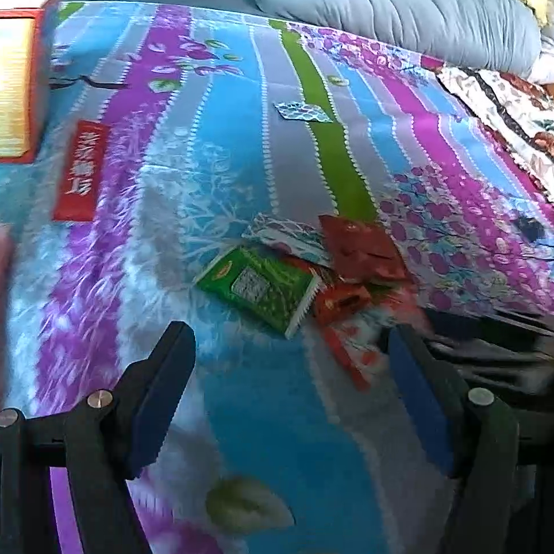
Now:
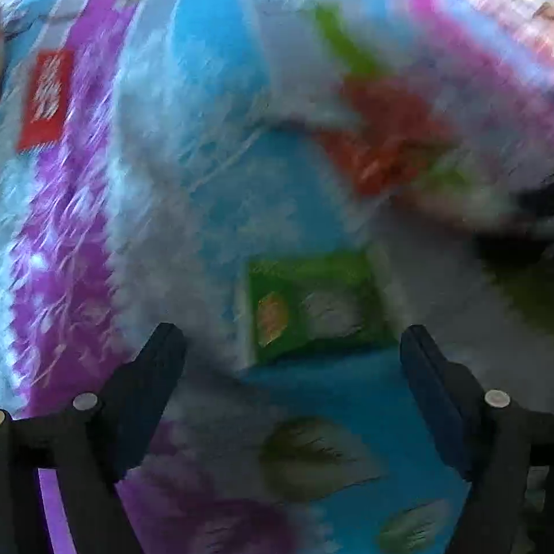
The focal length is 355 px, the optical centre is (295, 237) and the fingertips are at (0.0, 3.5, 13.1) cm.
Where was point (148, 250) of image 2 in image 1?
[150, 334]
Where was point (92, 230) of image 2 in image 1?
[109, 310]
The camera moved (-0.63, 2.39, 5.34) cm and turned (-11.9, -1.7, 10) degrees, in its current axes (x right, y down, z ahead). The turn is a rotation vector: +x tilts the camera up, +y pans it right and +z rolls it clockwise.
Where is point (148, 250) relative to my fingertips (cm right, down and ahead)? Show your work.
Match in image 1: (150, 334)
Lens distortion: too large to triangulate
Depth by eye ≈ 14.4 cm
Right of the camera ≈ -6.3 cm
Down from the camera ≈ 0.5 cm
Offset = (right, down, depth) - fingertips = (-6.3, 0.5, 14.4) - (0.0, 3.5, 13.1) = (-6.3, -3.0, 1.3) cm
Between the fingers? no
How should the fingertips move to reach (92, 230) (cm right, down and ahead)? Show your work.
Match in image 1: (109, 310)
Lens distortion: large, but it mostly cancels out here
With the camera's turn undone = (109, 310) rotated by (11.9, 1.7, -10) degrees = (136, 264)
Disparity in x = 136 - 92 = 44 px
Pixels from centre = 136 - 295 = -159 px
Depth = (focal length · move right - pixels from centre · move ahead) / disparity = (355 · (-0.63) - (-159) · 5.34) / 44 = (-223.65 - (-849.06)) / 44 = 625.41 / 44 = 14.2 cm
Right of the camera ≈ -9.2 cm
Down from the camera ≈ -0.4 cm
Offset = (right, down, depth) - fingertips = (-9.2, -0.4, 14.2) - (0.0, 3.5, 13.1) = (-9.2, -3.9, 1.1) cm
Between the fingers? no
